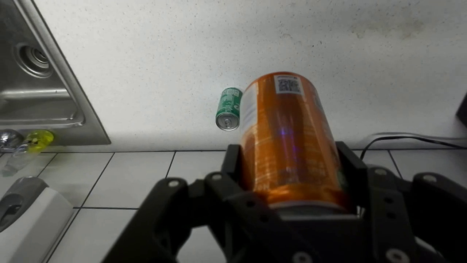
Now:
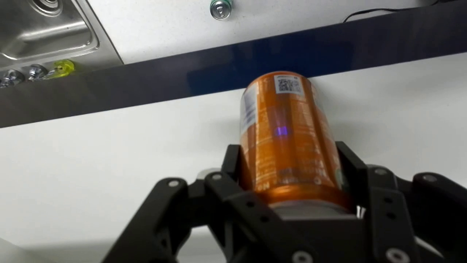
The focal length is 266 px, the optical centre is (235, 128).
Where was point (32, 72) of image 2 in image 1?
[4, 138]
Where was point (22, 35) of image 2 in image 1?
[5, 92]
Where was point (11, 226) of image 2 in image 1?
out of view
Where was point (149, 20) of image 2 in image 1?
[145, 107]
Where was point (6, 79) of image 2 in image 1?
out of view
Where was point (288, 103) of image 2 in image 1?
moved
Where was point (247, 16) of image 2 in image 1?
hidden
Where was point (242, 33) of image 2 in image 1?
hidden
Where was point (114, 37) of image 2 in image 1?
[103, 116]
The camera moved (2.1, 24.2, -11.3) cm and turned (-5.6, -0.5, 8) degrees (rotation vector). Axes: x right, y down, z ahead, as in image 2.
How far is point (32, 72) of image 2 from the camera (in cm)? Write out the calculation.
Same point in image 1: (4, 138)
Lens distortion: small
Without the rotation = (4, 138) rotated by (5.6, 0.5, -8) degrees = (11, 144)
Shift in y = 144 - 72 = 72 px
Pixels from centre = 144 - 128 = 16 px
Depth = (focal length * move down - pixels from centre * move ahead) / shift = (266 * 24.2 - 16 * (-11.3)) / 72 = (6437.2 - (-180.8)) / 72 = 6618 / 72 = 91.9 cm
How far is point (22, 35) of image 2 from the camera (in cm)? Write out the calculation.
Same point in image 1: (5, 92)
Lens distortion: small
Without the rotation = (5, 92) rotated by (5.6, 0.5, -8) degrees = (2, 98)
Shift in y = 98 - 35 = 63 px
Pixels from centre = 98 - 128 = -30 px
Depth = (focal length * move down - pixels from centre * move ahead) / shift = (266 * 24.2 - (-30) * (-11.3)) / 63 = (6437.2 - 339) / 63 = 6098.2 / 63 = 96.8 cm
